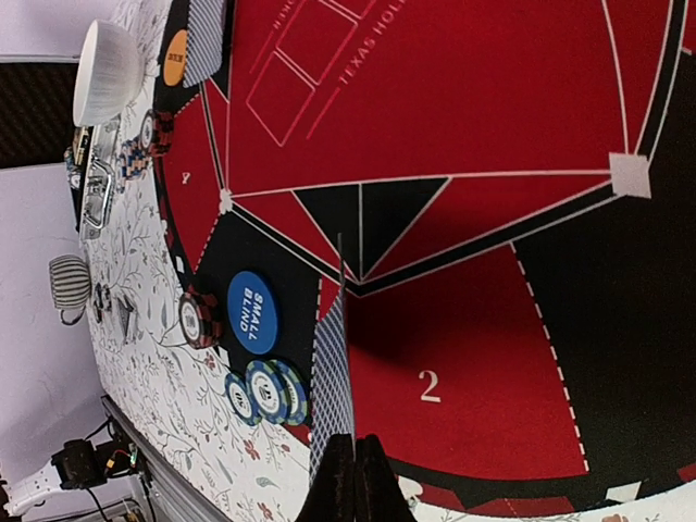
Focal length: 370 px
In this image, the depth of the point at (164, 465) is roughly 435 mm.
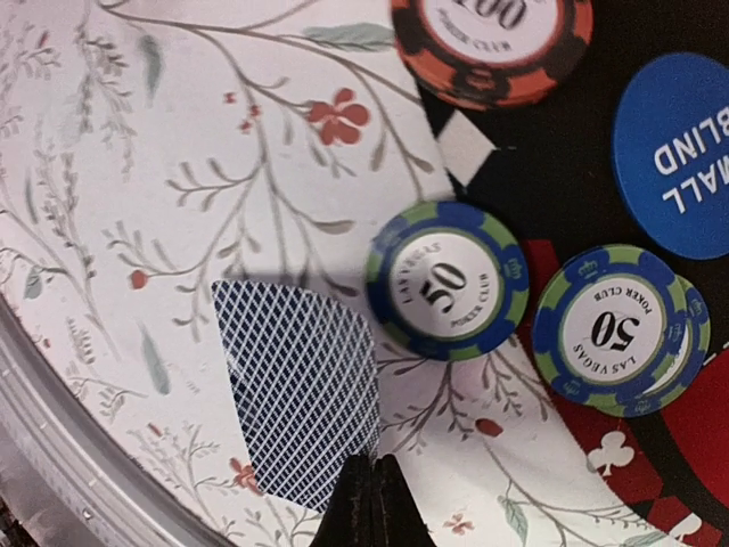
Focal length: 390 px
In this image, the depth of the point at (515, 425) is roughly 98 mm.
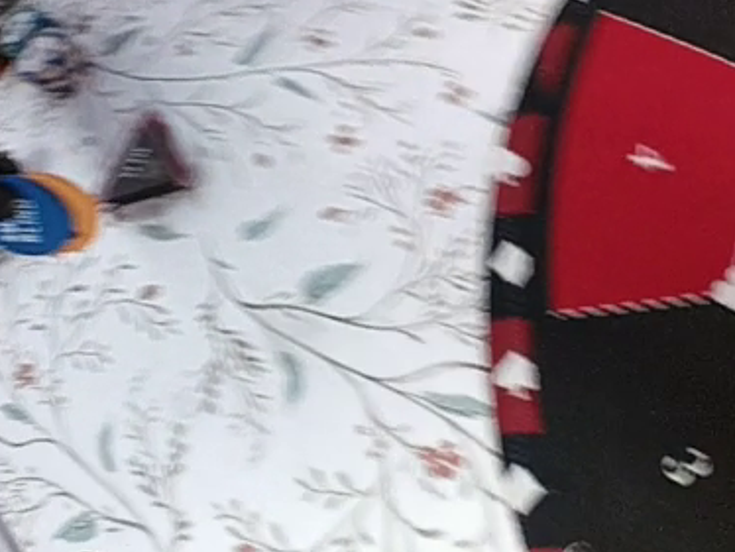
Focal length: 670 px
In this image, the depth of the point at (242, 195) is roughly 310 mm.
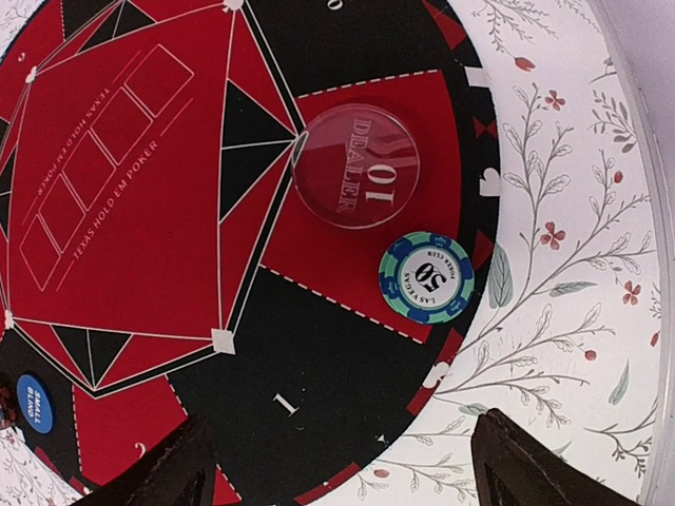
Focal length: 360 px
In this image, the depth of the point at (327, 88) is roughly 173 mm.
